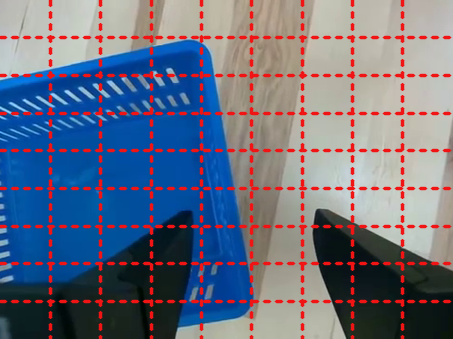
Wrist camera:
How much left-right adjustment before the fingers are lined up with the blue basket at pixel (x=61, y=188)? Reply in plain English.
About 4.3 inches left.
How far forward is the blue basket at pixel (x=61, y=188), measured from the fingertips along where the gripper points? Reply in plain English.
2.9 inches.
